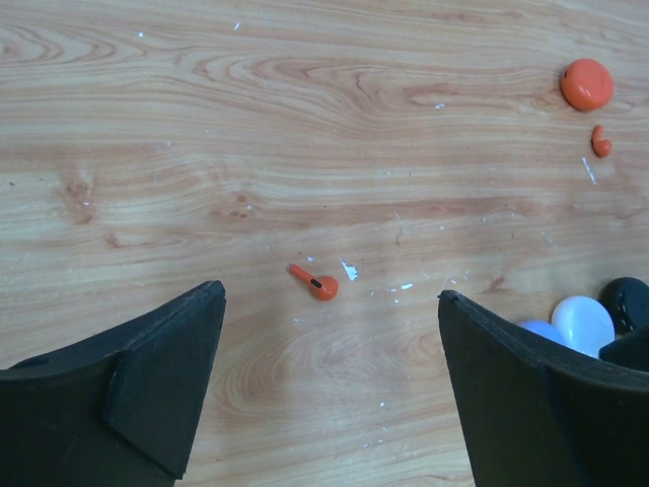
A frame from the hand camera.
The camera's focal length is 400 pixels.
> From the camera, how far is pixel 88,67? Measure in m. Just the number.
0.242
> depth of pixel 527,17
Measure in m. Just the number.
0.377
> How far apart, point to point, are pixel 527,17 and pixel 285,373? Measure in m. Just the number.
0.393
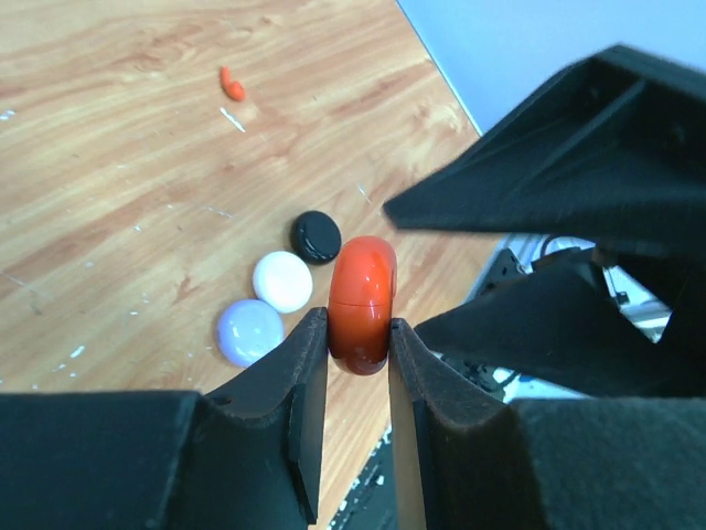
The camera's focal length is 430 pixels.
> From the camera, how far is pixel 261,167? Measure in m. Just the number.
0.376
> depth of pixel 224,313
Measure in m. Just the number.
0.303
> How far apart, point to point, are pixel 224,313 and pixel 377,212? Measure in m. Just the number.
0.211
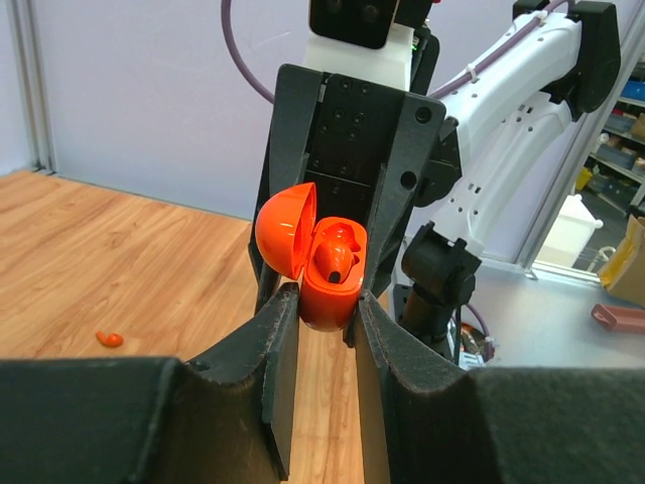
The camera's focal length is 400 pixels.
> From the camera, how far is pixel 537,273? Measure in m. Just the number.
0.796
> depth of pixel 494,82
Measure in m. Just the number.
0.359
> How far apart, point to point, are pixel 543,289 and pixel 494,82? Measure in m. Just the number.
0.523
